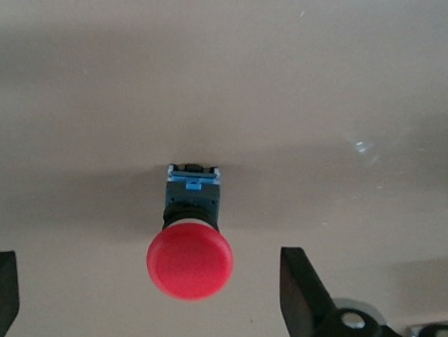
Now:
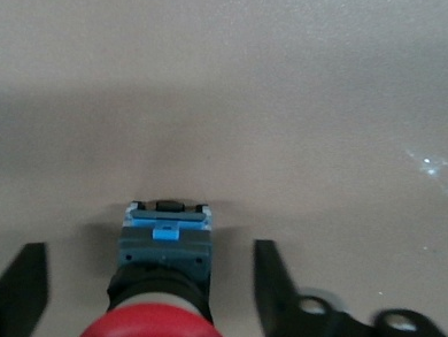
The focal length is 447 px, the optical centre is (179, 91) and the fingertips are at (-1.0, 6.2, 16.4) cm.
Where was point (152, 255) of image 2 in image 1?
[186, 198]
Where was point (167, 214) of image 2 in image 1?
[192, 173]
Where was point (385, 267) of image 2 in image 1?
[327, 208]
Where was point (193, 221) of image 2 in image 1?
[208, 178]
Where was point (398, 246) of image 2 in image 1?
[337, 195]
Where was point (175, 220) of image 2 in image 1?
[197, 177]
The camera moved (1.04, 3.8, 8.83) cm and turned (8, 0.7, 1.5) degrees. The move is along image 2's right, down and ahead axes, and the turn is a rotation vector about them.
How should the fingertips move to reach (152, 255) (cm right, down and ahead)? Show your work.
Match in image 1: (186, 198)
Lens distortion: small
Corrected for the turn = (186, 198) rotated by (-8, -0.7, -1.5) degrees = (184, 267)
Parallax in x = 184 − 152 = 32 px
Pixels from centre = 184 − 179 = 5 px
Depth = (focal length × move right − pixels from centre × move ahead) ÷ parallax = (447 × 1.04 − 5 × 8.83) ÷ 32 = (464.88 − 44.15) ÷ 32 = 420.73 ÷ 32 = 13.1 cm
Right of the camera = (x − centre x) × depth ÷ focal length = (152 − 179) × 13.1 ÷ 447 = -0.8 cm
Down from the camera = (y − centre y) × depth ÷ focal length = (255 − 91) × 13.1 ÷ 447 = 4.8 cm
From the fingertips = (right, down, depth) − fingertips = (-0.8, 4.8, 13.1) − (-1.0, 6.2, 16.4) = (0.2, -1.4, -3.3) cm
Between the fingers? maybe
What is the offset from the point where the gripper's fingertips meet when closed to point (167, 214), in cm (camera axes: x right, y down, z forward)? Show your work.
Match in image 1: (192, 173)
Lens distortion: small
Corrected for the turn = (192, 173) rotated by (-8, -0.7, -1.5) degrees = (190, 239)
Parallax in y = 239 − 214 = 25 px
Pixels from centre = 239 − 91 = 148 px
Depth = (focal length × move down − pixels from centre × move ahead) ÷ parallax = (447 × 3.8 − 148 × 8.83) ÷ 25 = (1698.6 − 1306.84) ÷ 25 = 391.76 ÷ 25 = 15.7 cm
Right of the camera = (x − centre x) × depth ÷ focal length = (167 − 179) × 15.7 ÷ 447 = -0.4 cm
Down from the camera = (y − centre y) × depth ÷ focal length = (214 − 91) × 15.7 ÷ 447 = 4.3 cm
From the fingertips = (right, down, depth) − fingertips = (-0.4, 4.3, 15.7) − (-1.0, 6.2, 16.4) = (0.6, -1.9, -0.7) cm
Between the fingers? no
